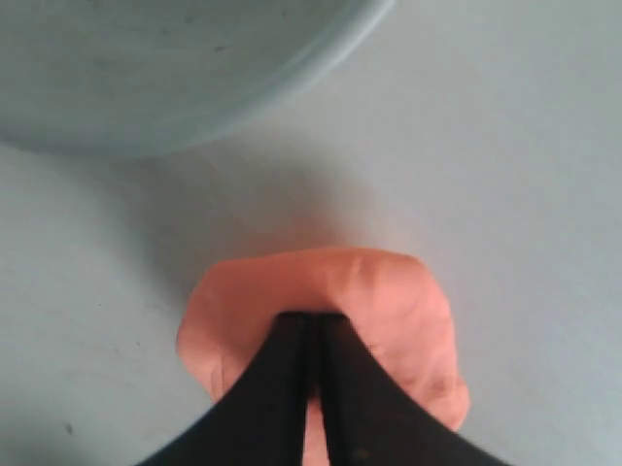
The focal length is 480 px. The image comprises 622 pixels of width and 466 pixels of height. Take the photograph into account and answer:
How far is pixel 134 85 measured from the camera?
0.105m

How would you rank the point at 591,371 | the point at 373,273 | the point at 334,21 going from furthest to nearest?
the point at 591,371
the point at 373,273
the point at 334,21

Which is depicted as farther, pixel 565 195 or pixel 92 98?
pixel 565 195

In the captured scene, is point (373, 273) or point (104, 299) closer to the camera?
point (373, 273)

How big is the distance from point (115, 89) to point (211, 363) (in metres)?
0.067

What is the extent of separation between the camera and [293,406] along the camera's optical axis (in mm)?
85

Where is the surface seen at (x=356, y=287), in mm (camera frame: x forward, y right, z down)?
(108, 11, 17)

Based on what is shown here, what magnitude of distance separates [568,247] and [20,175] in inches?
6.25

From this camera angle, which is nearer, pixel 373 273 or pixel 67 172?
pixel 373 273

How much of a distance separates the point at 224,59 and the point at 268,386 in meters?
0.077

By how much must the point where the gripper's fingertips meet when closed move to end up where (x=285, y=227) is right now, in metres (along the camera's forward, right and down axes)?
(0.018, -0.009, -0.030)

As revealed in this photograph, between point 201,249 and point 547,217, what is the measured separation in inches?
3.83

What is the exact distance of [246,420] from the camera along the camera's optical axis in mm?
71

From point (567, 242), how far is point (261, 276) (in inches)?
3.25

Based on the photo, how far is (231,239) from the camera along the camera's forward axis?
141 mm

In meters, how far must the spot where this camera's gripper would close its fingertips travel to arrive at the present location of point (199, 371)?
0.030

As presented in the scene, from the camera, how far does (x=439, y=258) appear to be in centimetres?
13.5

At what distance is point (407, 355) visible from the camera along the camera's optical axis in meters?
0.115

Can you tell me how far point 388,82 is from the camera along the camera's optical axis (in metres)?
0.127

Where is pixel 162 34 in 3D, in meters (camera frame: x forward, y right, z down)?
(0.126, -0.038, -0.047)

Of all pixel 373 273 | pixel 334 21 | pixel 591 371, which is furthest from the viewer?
pixel 591 371

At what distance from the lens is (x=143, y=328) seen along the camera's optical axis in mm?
151

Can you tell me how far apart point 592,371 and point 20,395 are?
179 millimetres

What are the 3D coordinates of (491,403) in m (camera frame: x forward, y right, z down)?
(0.141, 0.053, 0.056)

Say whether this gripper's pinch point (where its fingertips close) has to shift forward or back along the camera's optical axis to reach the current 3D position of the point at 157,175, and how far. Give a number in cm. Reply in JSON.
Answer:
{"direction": "forward", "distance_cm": 2.0}

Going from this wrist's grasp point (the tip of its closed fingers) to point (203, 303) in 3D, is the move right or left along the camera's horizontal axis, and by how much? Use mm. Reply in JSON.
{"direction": "left", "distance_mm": 27}

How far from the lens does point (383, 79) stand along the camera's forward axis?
0.127 meters
